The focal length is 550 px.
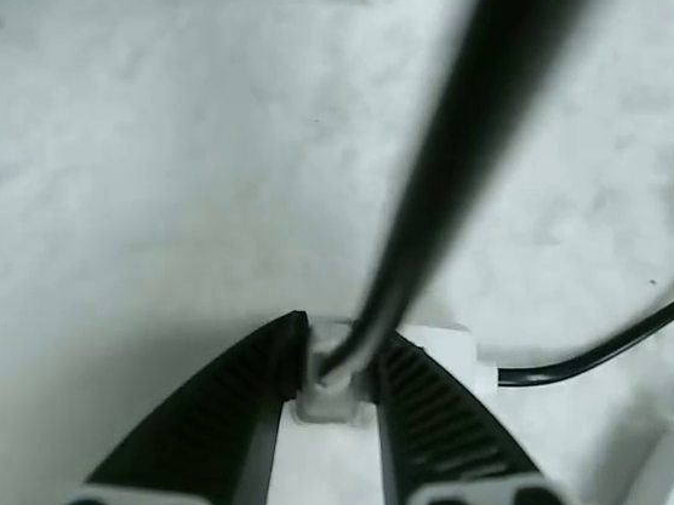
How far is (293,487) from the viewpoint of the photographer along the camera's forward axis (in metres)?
0.157

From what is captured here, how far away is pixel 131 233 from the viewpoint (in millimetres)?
172

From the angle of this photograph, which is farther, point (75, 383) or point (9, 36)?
point (9, 36)

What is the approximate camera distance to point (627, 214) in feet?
0.606

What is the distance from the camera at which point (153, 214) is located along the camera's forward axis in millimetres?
174

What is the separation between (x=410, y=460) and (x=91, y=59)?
16.8 cm

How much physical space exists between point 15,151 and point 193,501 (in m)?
0.144

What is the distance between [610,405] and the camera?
0.169 metres

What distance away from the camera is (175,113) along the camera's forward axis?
184mm

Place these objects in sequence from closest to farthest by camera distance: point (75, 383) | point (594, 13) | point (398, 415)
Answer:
point (398, 415) < point (75, 383) < point (594, 13)

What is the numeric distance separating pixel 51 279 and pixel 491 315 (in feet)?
0.442

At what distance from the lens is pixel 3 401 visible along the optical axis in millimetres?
157

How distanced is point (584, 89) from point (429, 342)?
0.111 m

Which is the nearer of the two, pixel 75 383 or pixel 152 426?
pixel 152 426

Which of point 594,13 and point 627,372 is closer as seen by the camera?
point 627,372

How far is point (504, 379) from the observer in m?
0.167

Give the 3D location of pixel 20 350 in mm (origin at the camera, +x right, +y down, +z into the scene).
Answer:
(-91, 28, 160)

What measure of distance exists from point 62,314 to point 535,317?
0.144 metres

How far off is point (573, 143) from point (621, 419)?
0.092 meters

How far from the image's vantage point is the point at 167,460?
86 millimetres

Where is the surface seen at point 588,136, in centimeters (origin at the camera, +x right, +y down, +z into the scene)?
(8.7, -4.0, 19.2)

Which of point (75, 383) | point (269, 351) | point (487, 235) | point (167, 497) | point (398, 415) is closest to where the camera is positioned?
point (167, 497)

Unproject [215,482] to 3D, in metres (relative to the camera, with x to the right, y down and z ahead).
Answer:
(-0.018, 0.034, 0.082)
